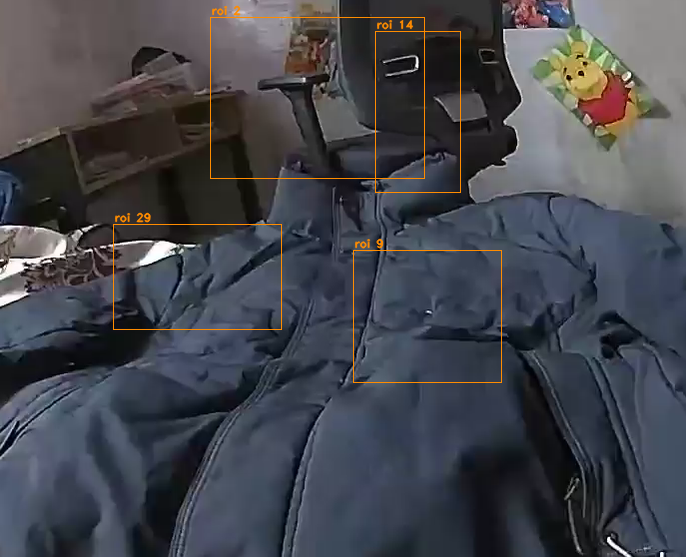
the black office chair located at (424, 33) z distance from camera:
123.4 cm
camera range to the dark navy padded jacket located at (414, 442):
28.1 cm
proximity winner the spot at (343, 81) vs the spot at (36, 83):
The spot at (343, 81)
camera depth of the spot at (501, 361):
34.1 cm
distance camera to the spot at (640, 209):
197.1 cm
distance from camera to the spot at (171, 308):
63.9 cm
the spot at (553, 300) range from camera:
46.7 cm
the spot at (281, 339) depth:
49.0 cm
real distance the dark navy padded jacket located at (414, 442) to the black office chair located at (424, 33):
113.9 cm
